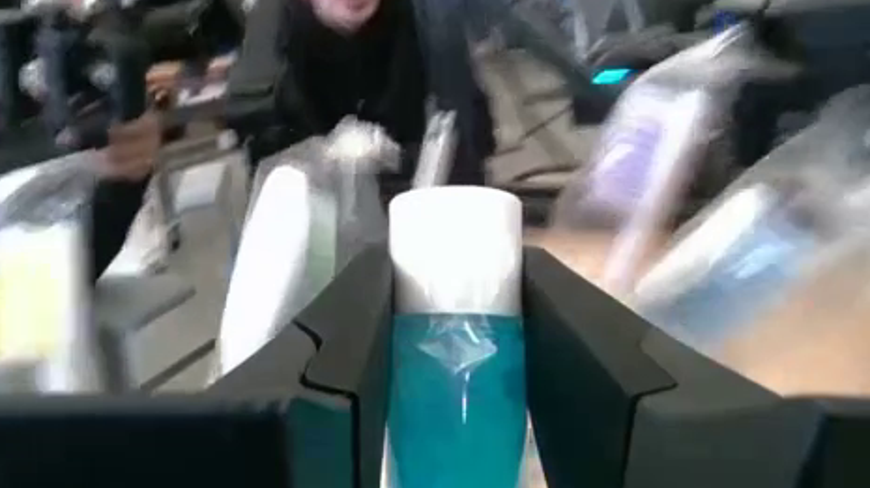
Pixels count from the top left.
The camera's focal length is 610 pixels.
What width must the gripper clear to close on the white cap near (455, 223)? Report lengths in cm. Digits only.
2.1
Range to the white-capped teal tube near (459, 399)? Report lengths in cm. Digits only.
8.7
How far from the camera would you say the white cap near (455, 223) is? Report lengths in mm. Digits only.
94
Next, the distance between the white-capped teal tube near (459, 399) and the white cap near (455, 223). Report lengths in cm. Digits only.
2.6
